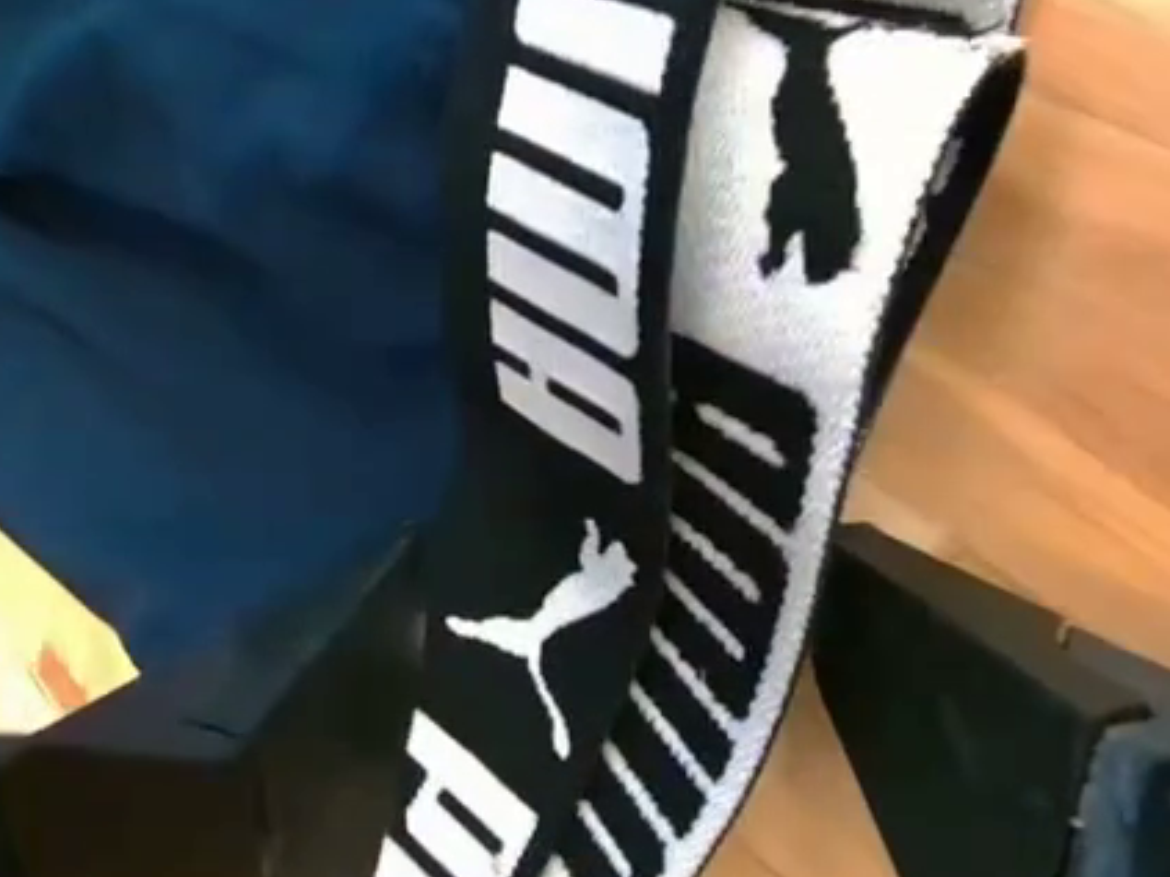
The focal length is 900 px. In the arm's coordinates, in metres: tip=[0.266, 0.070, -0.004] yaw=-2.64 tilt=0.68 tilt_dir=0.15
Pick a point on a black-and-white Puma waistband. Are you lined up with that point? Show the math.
Black-and-white Puma waistband: pixel (667, 452)
Going straight down, the gripper lands at: (628, 551)
Error right in the image ≈ 0.010 m
Error up in the image ≈ 0.015 m
Image right, in the arm's axes = (cos(yaw), sin(yaw)) = (cos(-2.64), sin(-2.64)) = (-0.877, -0.481)
Image up, in the arm's axes = (-sin(yaw), cos(yaw)) = (0.481, -0.877)
Move = error right · image right + error up · image up = 0.010 · (-0.877, -0.481) + 0.015 · (0.481, -0.877) = (-0.002, -0.018) m
Goal = tip + move = (0.266, 0.070) + (-0.002, -0.018) = (0.264, 0.052) m
Length of the move = √((-0.002)² + (-0.018)²) = 0.018 m
Lined up (within 0.02 m)? 0.018 < 0.02, so yes
